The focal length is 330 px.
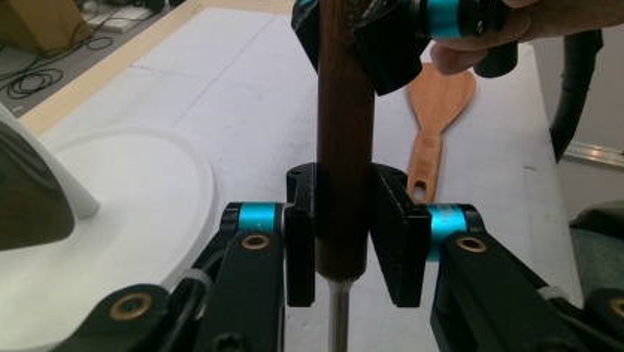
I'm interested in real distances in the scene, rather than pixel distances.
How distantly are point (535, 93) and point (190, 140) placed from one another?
1.246ft

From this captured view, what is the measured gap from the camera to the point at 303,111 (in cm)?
35.7

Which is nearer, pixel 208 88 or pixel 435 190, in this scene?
pixel 435 190

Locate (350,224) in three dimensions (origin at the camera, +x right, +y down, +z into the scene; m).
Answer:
(0.011, 0.014, 0.094)

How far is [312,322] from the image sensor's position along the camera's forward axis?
211 mm

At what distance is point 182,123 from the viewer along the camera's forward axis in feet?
1.15

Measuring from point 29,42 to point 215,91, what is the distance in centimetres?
210.7

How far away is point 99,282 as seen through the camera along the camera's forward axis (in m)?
0.22

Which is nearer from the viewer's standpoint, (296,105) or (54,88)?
(296,105)

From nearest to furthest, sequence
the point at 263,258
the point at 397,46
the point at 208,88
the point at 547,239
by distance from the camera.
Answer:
the point at 263,258 < the point at 397,46 < the point at 547,239 < the point at 208,88

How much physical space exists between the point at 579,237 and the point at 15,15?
7.848 ft

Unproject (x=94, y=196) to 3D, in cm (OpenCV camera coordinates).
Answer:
(-18.6, 1.7, 27.5)

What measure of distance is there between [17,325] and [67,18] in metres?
2.28

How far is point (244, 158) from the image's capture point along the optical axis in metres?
0.31

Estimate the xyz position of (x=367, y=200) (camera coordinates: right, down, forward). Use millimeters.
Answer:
(16, 7, 95)

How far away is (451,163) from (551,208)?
8.5 centimetres

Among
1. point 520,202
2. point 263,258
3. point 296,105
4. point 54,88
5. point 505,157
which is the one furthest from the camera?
point 54,88

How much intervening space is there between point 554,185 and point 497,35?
18.5cm

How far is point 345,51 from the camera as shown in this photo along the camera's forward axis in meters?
0.09

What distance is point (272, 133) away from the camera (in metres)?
0.33

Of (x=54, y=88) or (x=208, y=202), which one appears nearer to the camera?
(x=208, y=202)

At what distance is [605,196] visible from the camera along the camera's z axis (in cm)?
109.5

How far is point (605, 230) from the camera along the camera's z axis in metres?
0.35
